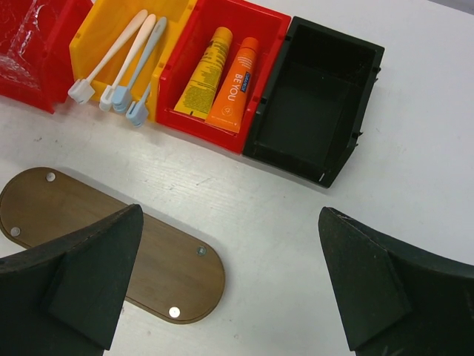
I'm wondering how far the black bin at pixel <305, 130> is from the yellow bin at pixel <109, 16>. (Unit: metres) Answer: 0.307 metres
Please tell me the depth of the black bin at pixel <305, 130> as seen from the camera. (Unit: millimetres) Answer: 412 millimetres
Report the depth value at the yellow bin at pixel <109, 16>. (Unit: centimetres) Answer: 38.5 centimetres
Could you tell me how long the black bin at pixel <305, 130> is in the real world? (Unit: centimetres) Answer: 18.3 centimetres
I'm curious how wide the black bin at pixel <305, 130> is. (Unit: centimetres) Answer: 11.7 centimetres
